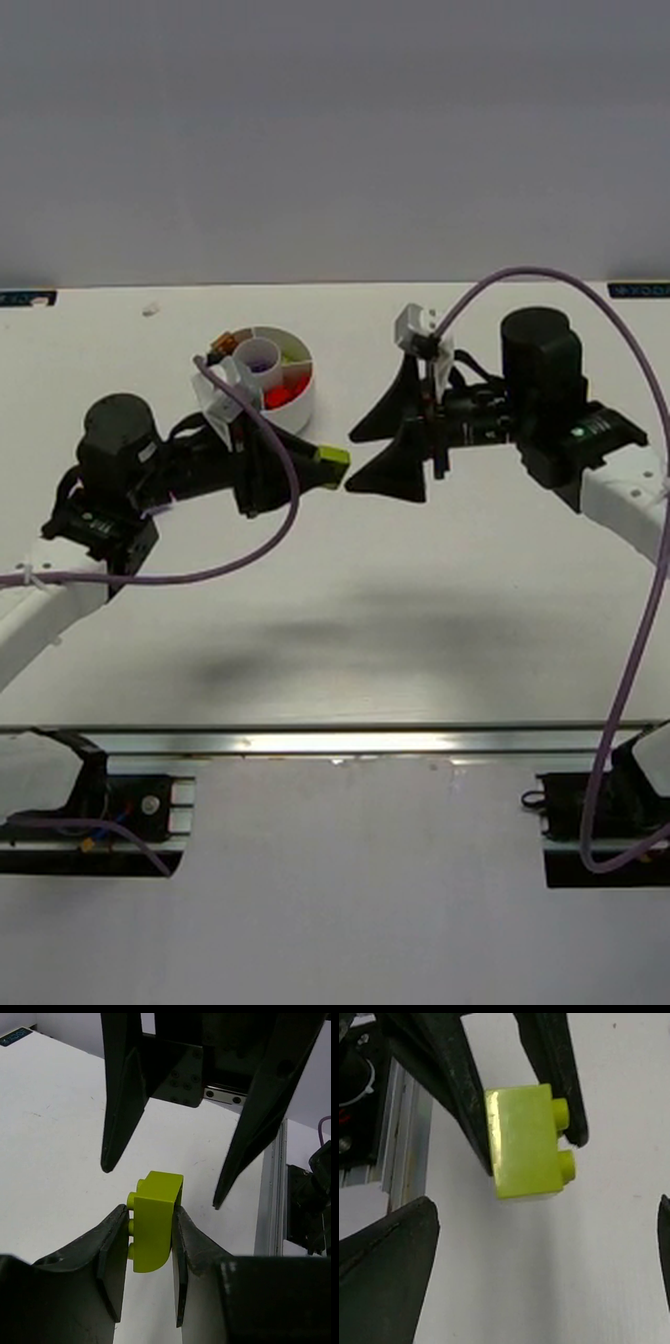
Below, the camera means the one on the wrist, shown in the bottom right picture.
[request] What is the depth value of the held lego @ (524, 1143)?
Options: 0.07 meters | 0.14 meters
[reply] 0.14 meters
[request] The held lego @ (524, 1143): how wide?
Options: 0.03 meters | 0.02 meters
[reply] 0.02 meters
[request] Measure longest side of the held lego @ (524, 1143).
[reply] 0.03 meters.
